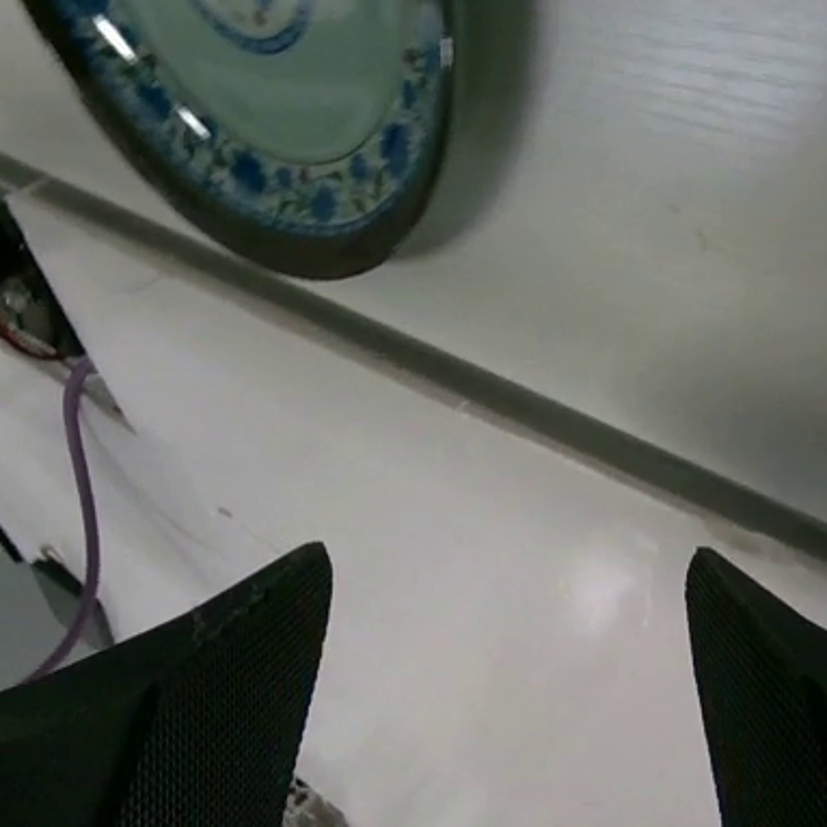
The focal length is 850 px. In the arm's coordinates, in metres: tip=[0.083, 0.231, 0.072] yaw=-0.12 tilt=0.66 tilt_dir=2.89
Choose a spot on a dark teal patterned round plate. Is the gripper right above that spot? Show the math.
Dark teal patterned round plate: at (268, 76)
Where the gripper would land: (686, 384)
Gap right in the image ~ -0.116 m
Gap up in the image ~ 0.040 m
Image right, in the arm's axes = (cos(yaw), sin(yaw)) = (cos(-0.12), sin(-0.12)) = (0.993, -0.120)
Image up, in the arm's axes = (-sin(yaw), cos(yaw)) = (0.120, 0.993)
Move = gap right * image right + gap up * image up = -0.116 * (0.993, -0.120) + 0.040 * (0.120, 0.993) = (-0.110, 0.054) m
New position = tip + move = (0.083, 0.231) + (-0.110, 0.054) = (-0.027, 0.285) m
Length of the move = sqrt((-0.110)**2 + 0.054**2) = 0.123 m
Lined up (within 0.02 m)? 0.123 >= 0.02, so no
